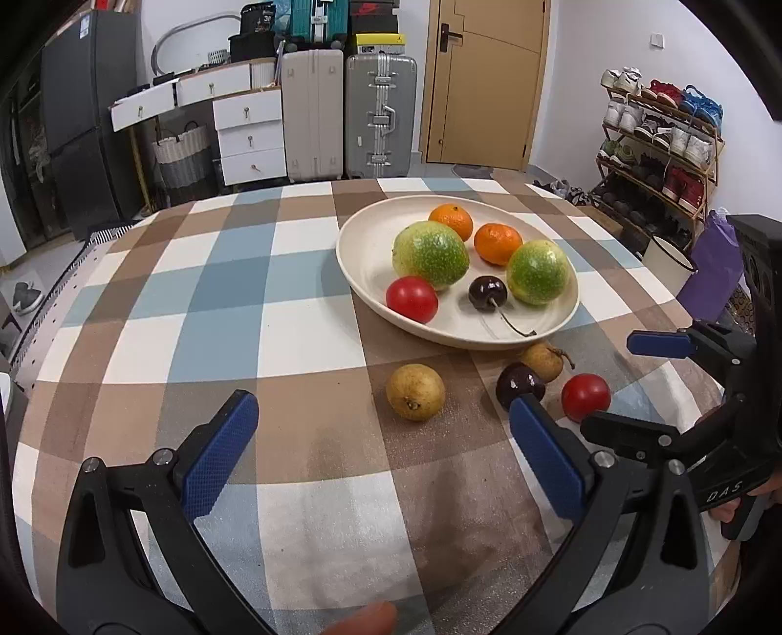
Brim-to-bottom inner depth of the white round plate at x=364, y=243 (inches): 1
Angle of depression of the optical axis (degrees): 45
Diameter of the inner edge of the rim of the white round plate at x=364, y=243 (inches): 7
